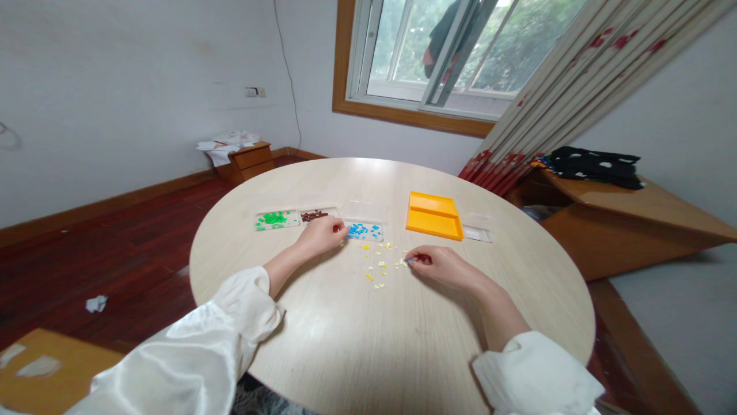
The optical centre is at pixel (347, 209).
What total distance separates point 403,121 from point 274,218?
170.9 centimetres

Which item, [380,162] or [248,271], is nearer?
[248,271]

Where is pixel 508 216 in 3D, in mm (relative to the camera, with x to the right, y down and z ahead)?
(455, 28, 520)

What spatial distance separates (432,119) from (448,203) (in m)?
1.448

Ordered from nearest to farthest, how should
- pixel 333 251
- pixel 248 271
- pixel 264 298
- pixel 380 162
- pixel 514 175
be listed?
1. pixel 264 298
2. pixel 248 271
3. pixel 333 251
4. pixel 380 162
5. pixel 514 175

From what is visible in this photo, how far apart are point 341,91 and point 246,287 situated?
83.52 inches

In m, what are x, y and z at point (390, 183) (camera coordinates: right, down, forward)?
(0.147, -0.114, 0.613)

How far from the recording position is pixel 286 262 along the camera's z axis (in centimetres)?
27.4

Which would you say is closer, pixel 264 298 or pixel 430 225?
pixel 264 298

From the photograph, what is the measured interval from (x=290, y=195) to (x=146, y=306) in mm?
1145

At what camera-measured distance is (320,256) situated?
35.4 cm

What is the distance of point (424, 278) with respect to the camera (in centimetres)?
33.2

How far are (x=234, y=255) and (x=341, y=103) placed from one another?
1980 millimetres

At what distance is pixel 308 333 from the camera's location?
0.817 ft

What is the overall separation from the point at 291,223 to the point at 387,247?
8.80 inches

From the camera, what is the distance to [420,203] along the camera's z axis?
52.1 cm

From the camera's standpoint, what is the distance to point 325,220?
32.0 cm

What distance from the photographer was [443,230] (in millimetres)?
436

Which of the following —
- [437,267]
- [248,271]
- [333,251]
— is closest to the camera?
[248,271]

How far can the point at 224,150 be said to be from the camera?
1432 millimetres

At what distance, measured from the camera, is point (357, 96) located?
1.631m

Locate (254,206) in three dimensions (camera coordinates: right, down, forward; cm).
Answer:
(-22.4, -1.0, 44.9)

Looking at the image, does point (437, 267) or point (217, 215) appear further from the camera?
point (217, 215)
